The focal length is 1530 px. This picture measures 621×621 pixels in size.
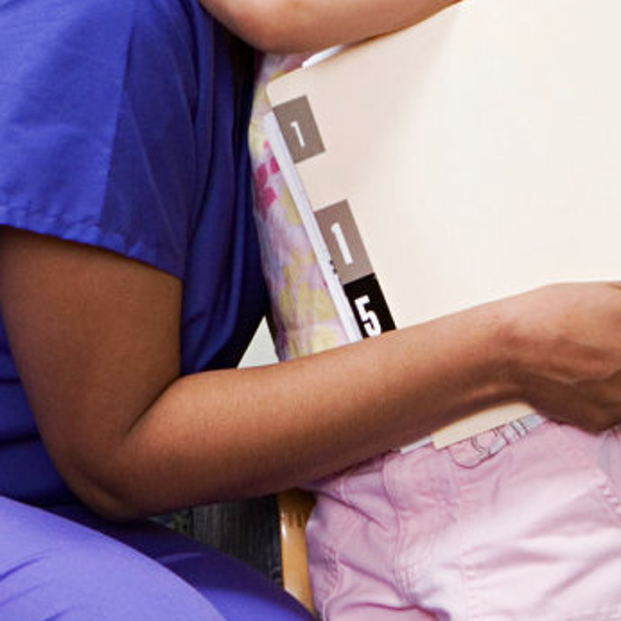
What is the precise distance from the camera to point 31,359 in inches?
44.4

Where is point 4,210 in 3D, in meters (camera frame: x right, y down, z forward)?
(-0.21, -0.07, 1.08)

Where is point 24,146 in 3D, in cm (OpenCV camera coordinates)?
(-20, -11, 108)

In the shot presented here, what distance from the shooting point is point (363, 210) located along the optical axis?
3.90 ft

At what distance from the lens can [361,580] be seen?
1244 millimetres

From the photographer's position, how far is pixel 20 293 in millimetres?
1112

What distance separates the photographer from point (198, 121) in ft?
3.82

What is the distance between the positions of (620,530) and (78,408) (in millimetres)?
421

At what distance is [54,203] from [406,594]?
0.41 meters

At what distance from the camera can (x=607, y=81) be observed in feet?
3.77

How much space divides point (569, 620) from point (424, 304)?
26 centimetres

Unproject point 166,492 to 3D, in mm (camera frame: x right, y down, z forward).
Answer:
(-106, 135, 1163)

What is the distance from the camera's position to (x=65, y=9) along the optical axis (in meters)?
1.07

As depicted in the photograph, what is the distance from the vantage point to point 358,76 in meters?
1.17

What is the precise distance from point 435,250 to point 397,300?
0.16 ft

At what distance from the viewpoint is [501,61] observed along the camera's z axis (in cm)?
116

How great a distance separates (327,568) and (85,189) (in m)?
0.39

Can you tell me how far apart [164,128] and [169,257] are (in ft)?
0.31
